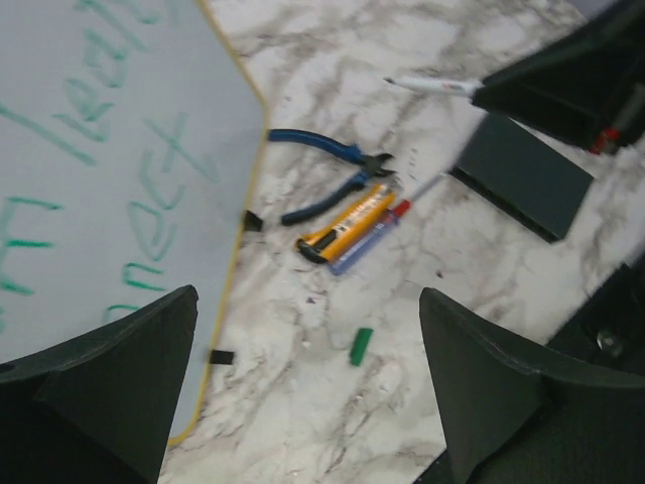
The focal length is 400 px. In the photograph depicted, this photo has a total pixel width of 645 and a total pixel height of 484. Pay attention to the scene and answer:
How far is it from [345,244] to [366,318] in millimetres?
83

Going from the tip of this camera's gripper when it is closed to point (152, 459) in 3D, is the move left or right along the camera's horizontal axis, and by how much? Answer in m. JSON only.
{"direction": "left", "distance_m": 0.042}

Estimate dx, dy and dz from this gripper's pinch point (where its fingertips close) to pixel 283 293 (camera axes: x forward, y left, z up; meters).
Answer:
(0.274, 0.038, -0.032)

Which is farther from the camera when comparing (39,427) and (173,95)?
(173,95)

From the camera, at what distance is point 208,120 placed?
13.40 inches

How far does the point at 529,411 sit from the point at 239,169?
36.5cm

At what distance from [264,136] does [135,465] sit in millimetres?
385

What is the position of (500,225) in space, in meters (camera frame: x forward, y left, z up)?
(0.482, -0.214, 0.026)

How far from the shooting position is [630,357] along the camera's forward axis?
1.509ft

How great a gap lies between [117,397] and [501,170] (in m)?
0.48

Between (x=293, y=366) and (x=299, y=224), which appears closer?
(x=293, y=366)

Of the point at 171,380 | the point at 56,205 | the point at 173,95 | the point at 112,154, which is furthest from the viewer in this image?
the point at 173,95

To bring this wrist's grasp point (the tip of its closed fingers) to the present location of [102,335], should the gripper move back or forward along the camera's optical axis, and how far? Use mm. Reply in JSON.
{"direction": "back", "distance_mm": 52}

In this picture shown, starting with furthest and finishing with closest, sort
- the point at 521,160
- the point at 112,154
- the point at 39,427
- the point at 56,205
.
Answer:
the point at 521,160 → the point at 112,154 → the point at 56,205 → the point at 39,427

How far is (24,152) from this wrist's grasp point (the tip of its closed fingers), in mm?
168

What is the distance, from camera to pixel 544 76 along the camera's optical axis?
24.6 centimetres

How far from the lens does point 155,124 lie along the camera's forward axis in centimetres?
28.2

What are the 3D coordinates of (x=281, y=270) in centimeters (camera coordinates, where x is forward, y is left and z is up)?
(42.9, 4.8, -2.6)

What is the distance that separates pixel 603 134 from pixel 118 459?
0.29m

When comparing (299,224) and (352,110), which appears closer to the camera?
(299,224)

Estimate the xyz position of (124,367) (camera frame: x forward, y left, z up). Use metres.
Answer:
(0.095, 0.049, -0.029)

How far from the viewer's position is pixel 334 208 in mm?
453

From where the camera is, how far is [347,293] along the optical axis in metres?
0.43

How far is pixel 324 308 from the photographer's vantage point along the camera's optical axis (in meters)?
0.43

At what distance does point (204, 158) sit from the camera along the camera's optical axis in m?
0.34

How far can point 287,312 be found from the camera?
16.51 inches

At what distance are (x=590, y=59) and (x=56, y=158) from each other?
12.07 inches
